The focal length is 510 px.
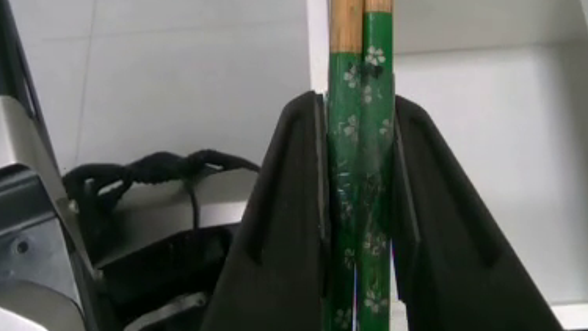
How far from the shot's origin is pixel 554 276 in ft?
1.687

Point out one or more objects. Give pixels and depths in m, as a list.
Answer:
- open white drawer (505, 141): 0.556 m

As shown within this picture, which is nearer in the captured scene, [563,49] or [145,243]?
[563,49]

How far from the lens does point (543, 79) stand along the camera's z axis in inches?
22.47

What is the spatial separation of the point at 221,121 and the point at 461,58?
53.1 cm

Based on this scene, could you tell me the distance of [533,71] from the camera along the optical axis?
0.575m

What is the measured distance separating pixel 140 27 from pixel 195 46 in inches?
5.44

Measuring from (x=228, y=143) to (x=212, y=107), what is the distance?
0.085 meters

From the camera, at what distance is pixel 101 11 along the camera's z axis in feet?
3.670

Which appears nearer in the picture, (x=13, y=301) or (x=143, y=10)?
(x=13, y=301)

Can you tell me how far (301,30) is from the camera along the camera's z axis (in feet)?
3.334

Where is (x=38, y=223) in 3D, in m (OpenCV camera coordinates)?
(-0.162, 0.036, 0.335)

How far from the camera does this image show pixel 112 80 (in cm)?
107.0

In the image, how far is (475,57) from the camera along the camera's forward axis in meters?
0.590

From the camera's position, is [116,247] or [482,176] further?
[116,247]

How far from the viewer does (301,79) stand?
3.265 feet

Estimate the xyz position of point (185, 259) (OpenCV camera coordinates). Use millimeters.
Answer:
(-155, 134, 755)

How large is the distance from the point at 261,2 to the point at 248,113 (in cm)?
24.7
